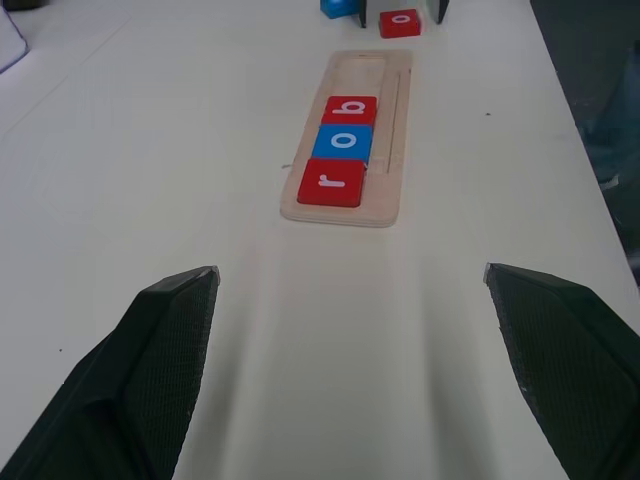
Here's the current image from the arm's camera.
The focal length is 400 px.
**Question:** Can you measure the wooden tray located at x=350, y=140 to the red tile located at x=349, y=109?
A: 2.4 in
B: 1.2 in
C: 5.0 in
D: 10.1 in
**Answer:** B: 1.2 in

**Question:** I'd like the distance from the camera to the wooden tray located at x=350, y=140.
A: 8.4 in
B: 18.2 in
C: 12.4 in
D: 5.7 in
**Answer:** A: 8.4 in

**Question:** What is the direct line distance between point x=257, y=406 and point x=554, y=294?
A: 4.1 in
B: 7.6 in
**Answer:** A: 4.1 in

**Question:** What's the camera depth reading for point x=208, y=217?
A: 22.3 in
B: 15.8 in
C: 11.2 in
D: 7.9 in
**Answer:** D: 7.9 in

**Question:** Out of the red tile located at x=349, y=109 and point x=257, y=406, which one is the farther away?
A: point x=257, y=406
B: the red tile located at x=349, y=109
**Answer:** B: the red tile located at x=349, y=109

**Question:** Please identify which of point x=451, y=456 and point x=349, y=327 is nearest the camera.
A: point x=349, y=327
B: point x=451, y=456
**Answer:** B: point x=451, y=456

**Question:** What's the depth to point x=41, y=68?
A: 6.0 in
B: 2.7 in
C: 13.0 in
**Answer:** C: 13.0 in

